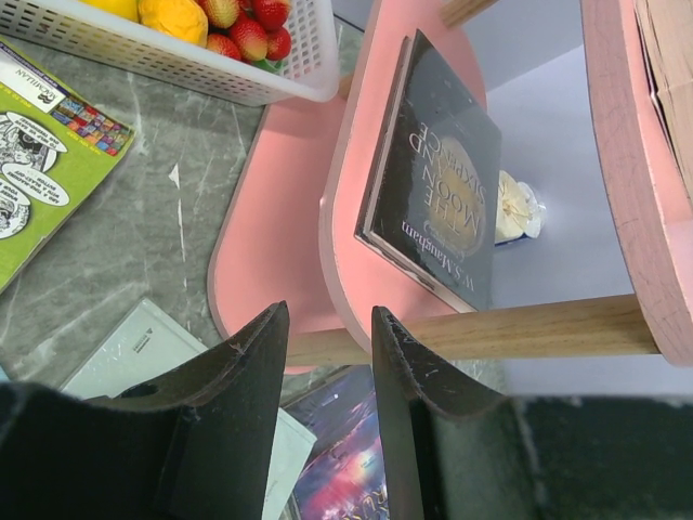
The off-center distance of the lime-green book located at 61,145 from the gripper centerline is 8.3 inches to the left.
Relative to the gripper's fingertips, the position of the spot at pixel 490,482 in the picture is lower.
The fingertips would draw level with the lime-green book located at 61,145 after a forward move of 7.3 inches.
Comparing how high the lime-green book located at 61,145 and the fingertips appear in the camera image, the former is higher.
